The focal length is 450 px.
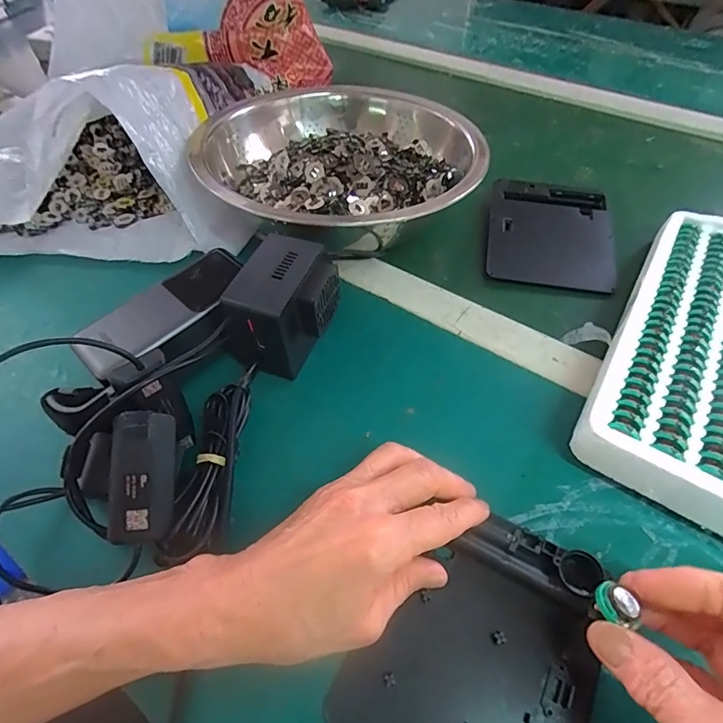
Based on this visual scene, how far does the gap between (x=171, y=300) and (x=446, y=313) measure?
0.688 feet

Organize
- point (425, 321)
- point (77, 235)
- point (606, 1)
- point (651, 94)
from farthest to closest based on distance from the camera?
1. point (606, 1)
2. point (651, 94)
3. point (77, 235)
4. point (425, 321)

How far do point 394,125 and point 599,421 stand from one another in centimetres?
38.4

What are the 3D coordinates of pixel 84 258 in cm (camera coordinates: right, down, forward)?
(-26.1, -9.7, 42.7)

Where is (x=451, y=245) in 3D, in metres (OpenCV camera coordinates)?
(0.085, -0.109, 0.427)

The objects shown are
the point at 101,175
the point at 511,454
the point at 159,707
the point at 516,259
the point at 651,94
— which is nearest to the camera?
the point at 159,707

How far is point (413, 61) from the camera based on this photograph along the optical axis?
70.1 cm

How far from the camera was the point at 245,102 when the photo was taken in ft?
1.56

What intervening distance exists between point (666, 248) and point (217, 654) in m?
0.43

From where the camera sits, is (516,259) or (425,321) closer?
(425,321)

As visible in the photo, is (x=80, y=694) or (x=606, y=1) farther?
(x=606, y=1)

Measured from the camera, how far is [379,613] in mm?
214

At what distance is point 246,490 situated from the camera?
288 millimetres

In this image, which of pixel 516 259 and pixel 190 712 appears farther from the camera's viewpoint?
pixel 516 259

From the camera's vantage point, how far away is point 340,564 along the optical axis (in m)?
0.20

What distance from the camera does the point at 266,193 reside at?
418 mm

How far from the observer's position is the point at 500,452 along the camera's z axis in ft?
0.97

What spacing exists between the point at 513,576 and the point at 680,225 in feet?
1.12

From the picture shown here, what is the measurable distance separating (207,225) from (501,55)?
23.25 inches

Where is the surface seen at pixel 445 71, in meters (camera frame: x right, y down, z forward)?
(0.128, -0.442, 0.690)

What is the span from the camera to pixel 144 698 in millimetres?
223

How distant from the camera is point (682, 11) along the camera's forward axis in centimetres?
152.7

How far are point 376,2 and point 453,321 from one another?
785 mm
